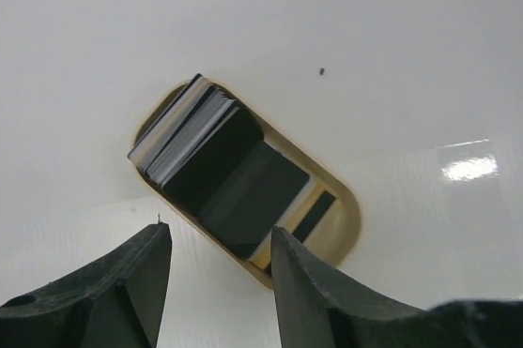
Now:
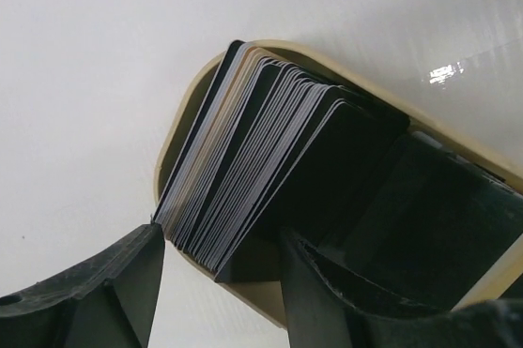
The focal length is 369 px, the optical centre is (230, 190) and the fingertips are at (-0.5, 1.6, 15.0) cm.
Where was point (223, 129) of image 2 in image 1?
[183, 111]
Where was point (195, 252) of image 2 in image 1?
[151, 173]
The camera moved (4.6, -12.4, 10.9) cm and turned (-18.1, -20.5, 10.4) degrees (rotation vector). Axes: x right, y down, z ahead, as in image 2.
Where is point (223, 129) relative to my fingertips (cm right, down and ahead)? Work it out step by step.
Same point in image 1: (183, 111)
Lens distortion: small
Corrected for the turn = (183, 111) rotated by (18.1, 20.5, -10.4) degrees = (292, -28)
Parallax in y = -28 − 129 = -157 px
Pixels from centre = -28 − 190 = -218 px
Depth = (focal length × move down − pixels from centre × move ahead) ÷ parallax = (369 × (-12.4) − (-218) × 10.9) ÷ (-157) = (-4575.6 − (-2376.2)) ÷ (-157) = -2199.4 ÷ (-157) = 14.0 cm
Right of the camera = (x − centre x) × depth ÷ focal length = (223 − 230) × 14.0 ÷ 369 = -0.3 cm
Down from the camera = (y − centre y) × depth ÷ focal length = (129 − 190) × 14.0 ÷ 369 = -2.3 cm
Offset = (right, down, depth) − fingertips = (-0.3, -2.3, 14.0) − (-0.5, 1.6, 15.0) = (0.2, -3.9, -1.0) cm
Between the fingers? no
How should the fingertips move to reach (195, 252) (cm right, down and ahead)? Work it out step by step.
Same point in image 1: (151, 173)
Lens distortion: small
Corrected for the turn = (151, 173) rotated by (18.1, 20.5, -10.4) degrees = (271, 54)
Parallax in y = 54 − 252 = -198 px
Pixels from centre = 54 − 190 = -136 px
Depth = (focal length × move down − pixels from centre × move ahead) ÷ parallax = (369 × (-12.4) − (-136) × 10.9) ÷ (-198) = (-4575.6 − (-1482.4)) ÷ (-198) = -3093.2 ÷ (-198) = 15.6 cm
Right of the camera = (x − centre x) × depth ÷ focal length = (195 − 230) × 15.6 ÷ 369 = -1.5 cm
Down from the camera = (y − centre y) × depth ÷ focal length = (252 − 190) × 15.6 ÷ 369 = 2.6 cm
Offset = (right, down, depth) − fingertips = (-1.5, 2.6, 15.6) − (-0.5, 1.6, 15.0) = (-1.0, 1.0, 0.6) cm
Between the fingers? maybe
